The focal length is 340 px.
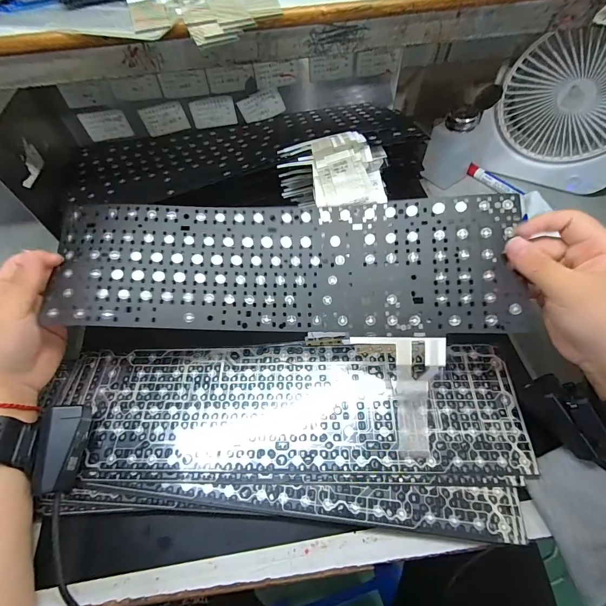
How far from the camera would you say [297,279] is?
12.63 inches

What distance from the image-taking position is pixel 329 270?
31.8 centimetres

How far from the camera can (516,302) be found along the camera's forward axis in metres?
0.281

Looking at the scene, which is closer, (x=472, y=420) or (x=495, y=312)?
(x=495, y=312)

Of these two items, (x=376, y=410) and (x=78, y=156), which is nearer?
(x=376, y=410)

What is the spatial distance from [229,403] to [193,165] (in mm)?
303

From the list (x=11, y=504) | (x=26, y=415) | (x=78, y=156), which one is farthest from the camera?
(x=78, y=156)

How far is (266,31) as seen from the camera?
275 millimetres

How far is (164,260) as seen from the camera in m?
0.323

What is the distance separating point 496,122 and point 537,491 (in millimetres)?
467

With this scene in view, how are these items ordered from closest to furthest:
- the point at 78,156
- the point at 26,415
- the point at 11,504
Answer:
1. the point at 11,504
2. the point at 26,415
3. the point at 78,156

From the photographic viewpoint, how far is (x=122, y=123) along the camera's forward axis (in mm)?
477

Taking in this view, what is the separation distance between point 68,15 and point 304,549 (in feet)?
1.565

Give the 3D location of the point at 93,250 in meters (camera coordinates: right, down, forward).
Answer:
(-0.199, -0.050, 0.321)

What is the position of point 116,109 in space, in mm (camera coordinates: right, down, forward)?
(-258, -267, 463)

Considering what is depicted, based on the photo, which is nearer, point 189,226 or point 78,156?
point 189,226

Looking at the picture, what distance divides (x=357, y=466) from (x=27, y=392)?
30.5cm

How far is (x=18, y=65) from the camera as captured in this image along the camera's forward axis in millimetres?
275

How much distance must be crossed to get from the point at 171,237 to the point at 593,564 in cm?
45.9

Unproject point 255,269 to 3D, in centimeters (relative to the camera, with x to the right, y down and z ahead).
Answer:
(-4.6, -3.2, 32.4)

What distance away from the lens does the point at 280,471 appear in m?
0.297

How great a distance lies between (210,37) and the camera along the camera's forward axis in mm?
246

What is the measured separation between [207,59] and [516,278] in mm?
320
